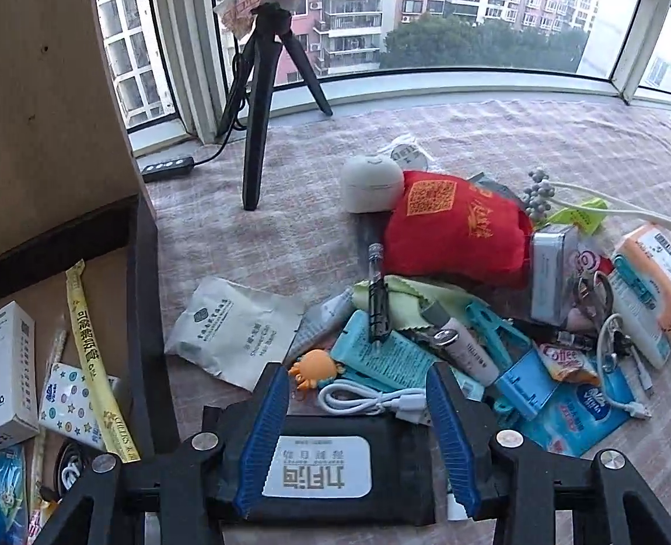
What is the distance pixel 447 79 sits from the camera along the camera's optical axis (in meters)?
0.478

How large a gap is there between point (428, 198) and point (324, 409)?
0.167 m

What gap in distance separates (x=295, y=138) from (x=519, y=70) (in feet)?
1.480

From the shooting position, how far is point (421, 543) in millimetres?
173

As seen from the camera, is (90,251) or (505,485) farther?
(90,251)

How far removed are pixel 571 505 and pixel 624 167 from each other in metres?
0.566

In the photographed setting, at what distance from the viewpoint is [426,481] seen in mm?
191

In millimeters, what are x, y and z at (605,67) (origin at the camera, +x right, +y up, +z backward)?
(610, 480, -547)

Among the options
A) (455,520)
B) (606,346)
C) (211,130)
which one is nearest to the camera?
(455,520)

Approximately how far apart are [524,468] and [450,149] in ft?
1.299

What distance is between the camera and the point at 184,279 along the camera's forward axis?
290 millimetres

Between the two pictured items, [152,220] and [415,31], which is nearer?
[152,220]

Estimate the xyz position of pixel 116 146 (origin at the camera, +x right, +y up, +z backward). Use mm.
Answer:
(-200, 114, -267)

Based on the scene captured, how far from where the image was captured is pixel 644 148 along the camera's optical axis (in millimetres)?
448

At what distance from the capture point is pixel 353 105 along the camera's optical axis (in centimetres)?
44.9

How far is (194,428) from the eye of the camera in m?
0.217

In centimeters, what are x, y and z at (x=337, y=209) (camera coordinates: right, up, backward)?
(0.2, 6.0, -33.4)

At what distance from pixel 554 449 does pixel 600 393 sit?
0.213 ft

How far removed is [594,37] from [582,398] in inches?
28.72

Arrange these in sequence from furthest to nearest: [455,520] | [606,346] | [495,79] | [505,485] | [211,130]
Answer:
[495,79] → [211,130] → [606,346] → [455,520] → [505,485]

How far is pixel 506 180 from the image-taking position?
36.4cm

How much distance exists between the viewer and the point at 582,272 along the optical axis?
0.251 m

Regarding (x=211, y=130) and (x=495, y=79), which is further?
(x=495, y=79)
